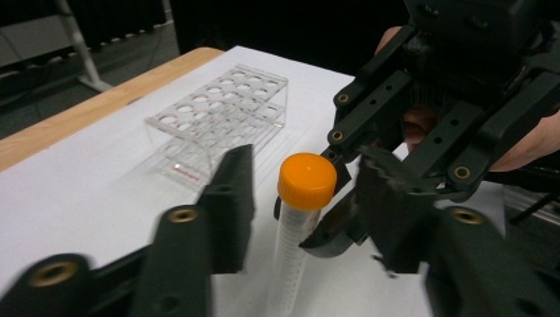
please estimate depth for the orange-capped tube seen at (304,192)
In cm, please. A rough figure will do. Digits only.

10

please estimate depth for the point at (460,157)
In cm, please. A rough figure will do. Digits only.

11

please estimate depth for the point at (202,204)
In cm, please. A rough figure will do. Digits only.

8

please estimate depth for the point at (321,288)
In cm, please. A rough figure will do. Digits only.

24

please estimate depth for the point at (110,124)
In cm, please. A rough figure will do. Digits only.

39

please estimate depth for the point at (235,218)
In cm, please. A rough figure will do. Digits only.

8

Distance, the orange-capped tube seen at (304,192) to the point at (19,57) in cm? A rough figure will do. Digits only.

184

